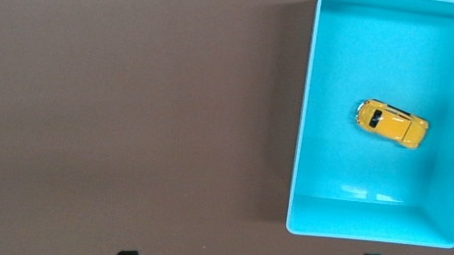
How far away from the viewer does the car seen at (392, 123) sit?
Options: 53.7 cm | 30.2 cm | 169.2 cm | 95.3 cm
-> 53.7 cm
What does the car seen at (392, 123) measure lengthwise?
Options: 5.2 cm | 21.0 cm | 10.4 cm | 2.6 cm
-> 10.4 cm
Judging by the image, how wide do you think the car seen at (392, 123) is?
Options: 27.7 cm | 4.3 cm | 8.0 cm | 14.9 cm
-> 4.3 cm
